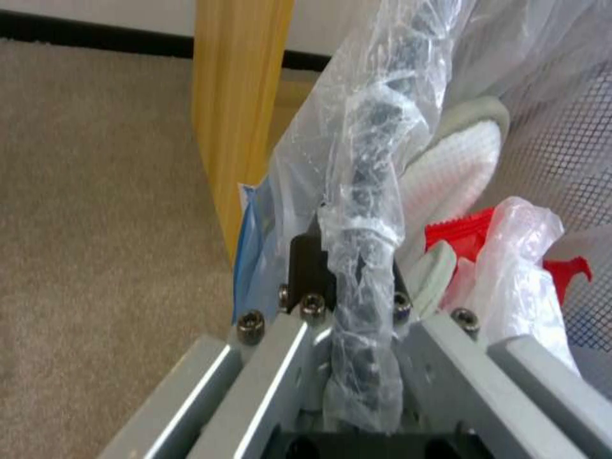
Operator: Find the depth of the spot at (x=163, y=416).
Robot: 2.6 in
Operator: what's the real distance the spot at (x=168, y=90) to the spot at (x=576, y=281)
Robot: 35.2 in
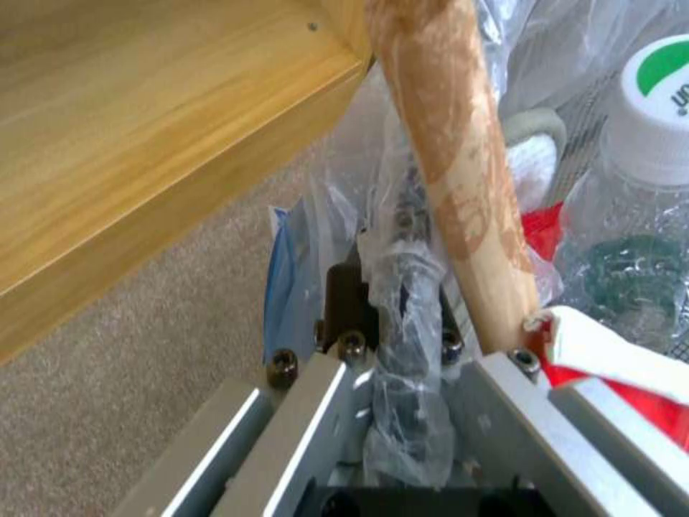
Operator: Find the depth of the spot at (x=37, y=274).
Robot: 12.1 in
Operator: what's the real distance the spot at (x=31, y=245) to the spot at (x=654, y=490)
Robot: 16.4 in
